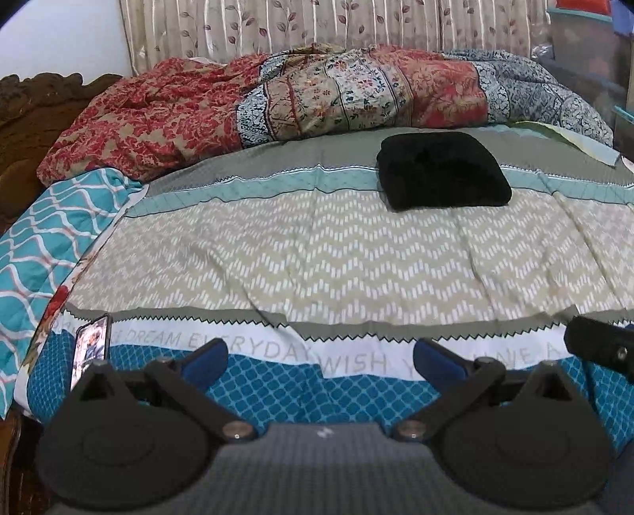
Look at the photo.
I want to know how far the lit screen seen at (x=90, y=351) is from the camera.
292 millimeters

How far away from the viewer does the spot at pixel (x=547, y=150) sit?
515 millimeters

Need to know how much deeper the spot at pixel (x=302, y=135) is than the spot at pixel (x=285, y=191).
153 millimeters

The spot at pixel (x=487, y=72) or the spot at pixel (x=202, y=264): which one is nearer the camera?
The spot at pixel (x=202, y=264)

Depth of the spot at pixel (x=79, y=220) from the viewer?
482 millimeters

